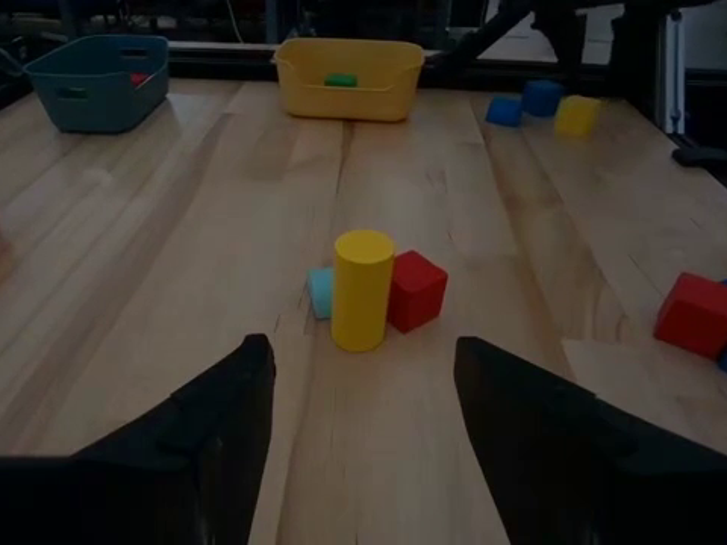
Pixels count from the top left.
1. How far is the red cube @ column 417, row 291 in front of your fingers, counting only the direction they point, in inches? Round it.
I'd say 6 inches.
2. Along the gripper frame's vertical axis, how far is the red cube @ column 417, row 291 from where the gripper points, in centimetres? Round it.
In the gripper's own frame, the vertical correction needed to align with the red cube @ column 417, row 291 is 4 centimetres down.
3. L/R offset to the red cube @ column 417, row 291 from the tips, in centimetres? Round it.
Roughly 4 centimetres right for the red cube @ column 417, row 291.
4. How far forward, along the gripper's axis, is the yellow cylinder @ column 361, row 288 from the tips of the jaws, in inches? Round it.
Roughly 5 inches.
